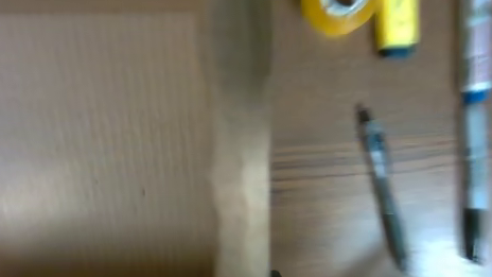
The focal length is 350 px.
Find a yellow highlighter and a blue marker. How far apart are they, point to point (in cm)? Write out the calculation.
Yellow highlighter: pixel (398, 30), depth ≈ 26.1 cm
Blue marker: pixel (473, 41), depth ≈ 26.8 cm
Gap across the image ≈ 6.3 cm
Depth gap = 26.8 - 26.1 = 0.7 cm
Distance = √(gap across the image² + depth gap²) = √(6.3² + 0.7²) = 6.3 cm
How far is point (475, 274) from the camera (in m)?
0.31
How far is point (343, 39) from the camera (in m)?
0.27
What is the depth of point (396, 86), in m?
0.28
